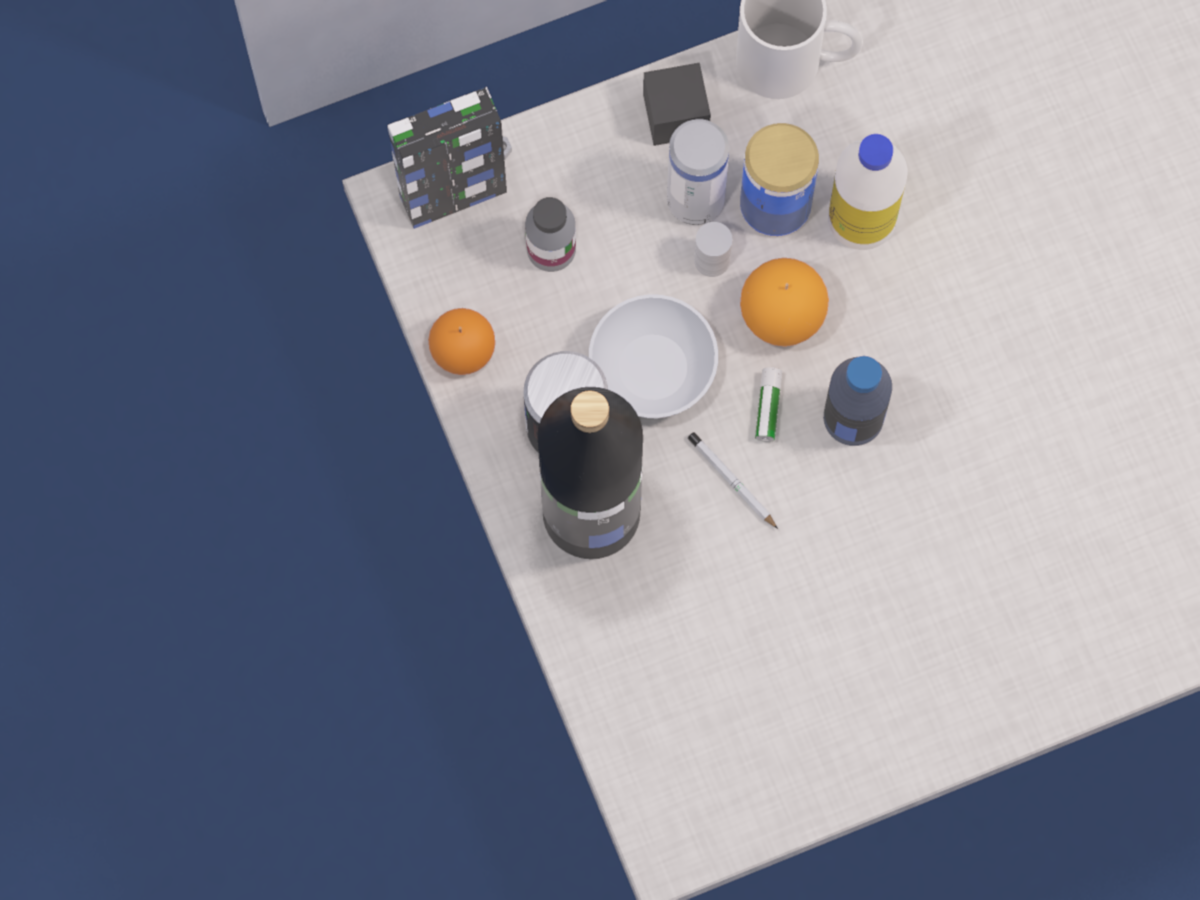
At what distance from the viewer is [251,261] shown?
12.270ft

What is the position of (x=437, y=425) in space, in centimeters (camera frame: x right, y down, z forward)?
(-17.9, -2.7, 368.5)

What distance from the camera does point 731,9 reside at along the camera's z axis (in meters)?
3.83

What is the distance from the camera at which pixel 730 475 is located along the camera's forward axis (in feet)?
9.82

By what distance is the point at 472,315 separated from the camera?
2.99 meters

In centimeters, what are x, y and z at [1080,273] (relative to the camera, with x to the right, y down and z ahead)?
(43.9, -16.1, 305.6)

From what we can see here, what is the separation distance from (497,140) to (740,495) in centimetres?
38.3

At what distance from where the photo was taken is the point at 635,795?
291.9 centimetres

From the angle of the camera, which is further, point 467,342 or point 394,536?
point 394,536

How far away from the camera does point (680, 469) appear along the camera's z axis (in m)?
3.00

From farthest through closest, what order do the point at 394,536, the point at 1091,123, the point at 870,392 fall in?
1. the point at 394,536
2. the point at 1091,123
3. the point at 870,392

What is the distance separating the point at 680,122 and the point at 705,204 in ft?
0.28

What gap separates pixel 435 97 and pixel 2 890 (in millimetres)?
1007

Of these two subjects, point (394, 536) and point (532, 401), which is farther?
point (394, 536)

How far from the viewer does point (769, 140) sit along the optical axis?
2.96 m

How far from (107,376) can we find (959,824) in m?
1.05

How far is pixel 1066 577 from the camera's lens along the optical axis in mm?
2974

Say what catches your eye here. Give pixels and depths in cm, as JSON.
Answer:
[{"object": "bottle", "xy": [867, 192], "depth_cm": 294.1}, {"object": "bowl", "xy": [656, 354], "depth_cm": 303.0}]
